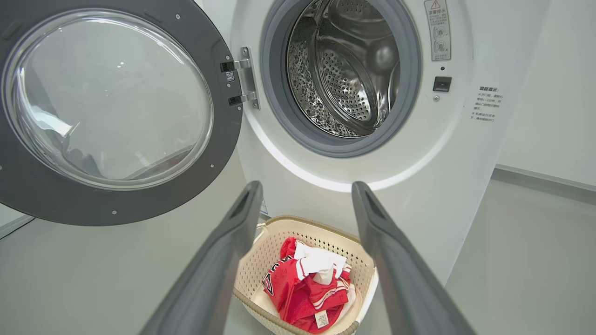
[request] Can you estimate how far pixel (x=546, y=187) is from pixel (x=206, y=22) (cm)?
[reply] 115.3
